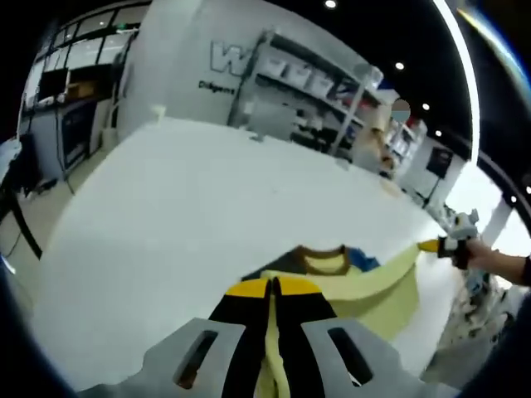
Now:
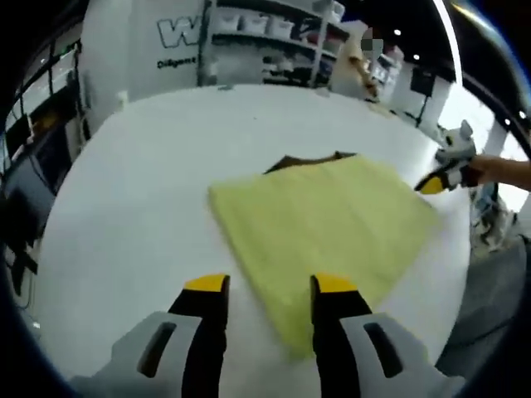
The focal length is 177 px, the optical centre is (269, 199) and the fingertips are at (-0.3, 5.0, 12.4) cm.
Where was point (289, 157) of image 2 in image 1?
[302, 247]
